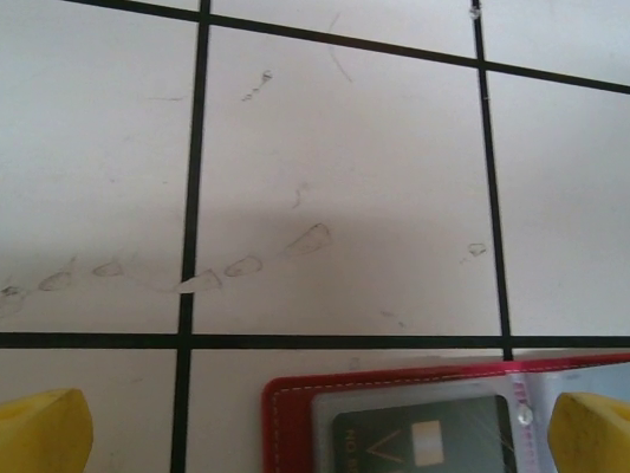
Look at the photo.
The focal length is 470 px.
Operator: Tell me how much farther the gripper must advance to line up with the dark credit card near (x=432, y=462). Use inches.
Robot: Approximately 0.6 inches.
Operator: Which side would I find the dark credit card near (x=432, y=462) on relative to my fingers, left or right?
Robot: The answer is right.
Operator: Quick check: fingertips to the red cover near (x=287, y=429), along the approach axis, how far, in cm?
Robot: Around 1.8 centimetres to go.
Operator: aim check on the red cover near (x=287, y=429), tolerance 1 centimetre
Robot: no
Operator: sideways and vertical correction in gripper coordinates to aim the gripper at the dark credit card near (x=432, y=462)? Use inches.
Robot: Move the gripper 1.2 inches right and 1.4 inches down.
